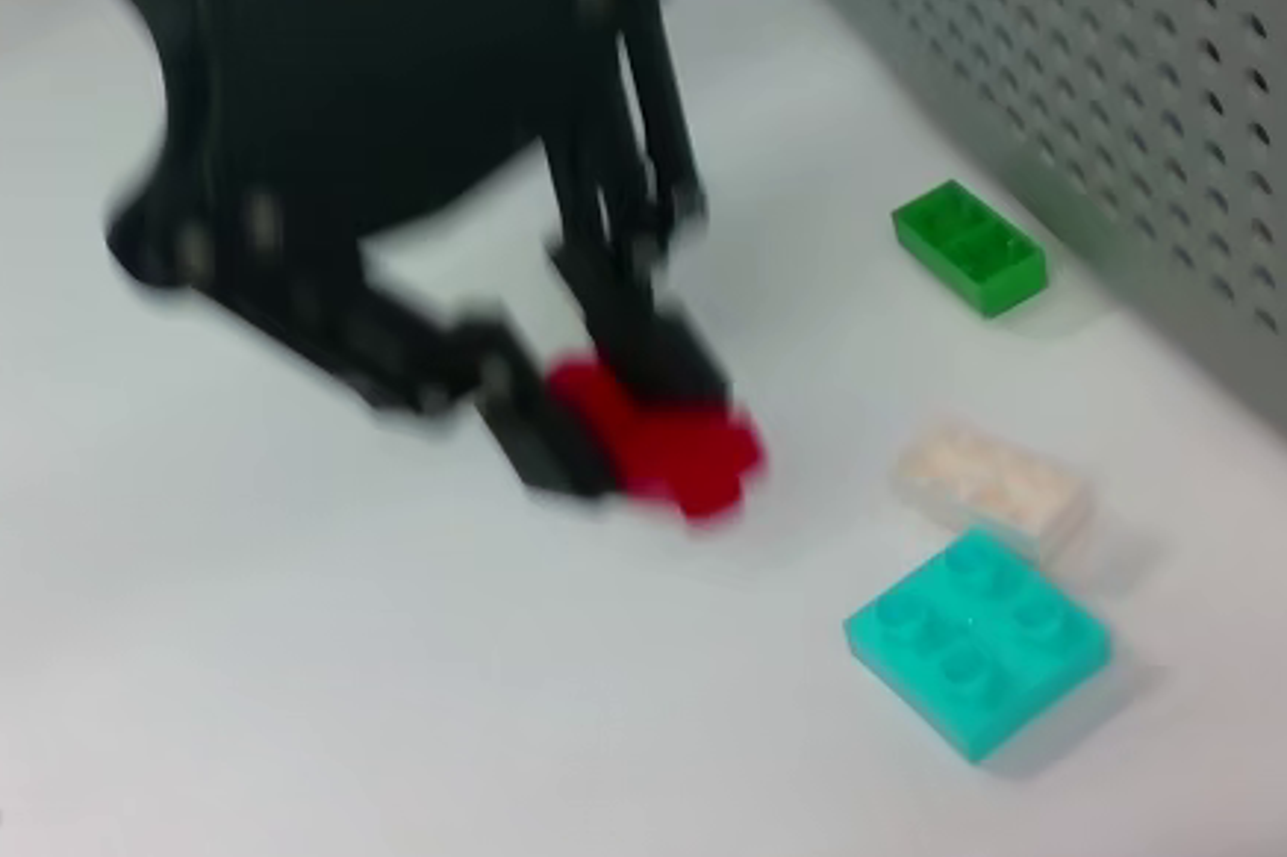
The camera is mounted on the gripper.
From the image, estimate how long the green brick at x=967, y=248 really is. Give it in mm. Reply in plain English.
I'd say 33 millimeters.
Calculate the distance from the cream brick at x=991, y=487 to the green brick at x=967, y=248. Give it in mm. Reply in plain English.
Best guess: 60 millimeters.
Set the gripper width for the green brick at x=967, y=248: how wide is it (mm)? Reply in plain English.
18 millimeters, roughly.
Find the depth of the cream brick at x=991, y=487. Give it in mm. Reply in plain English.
Close to 330 millimeters.
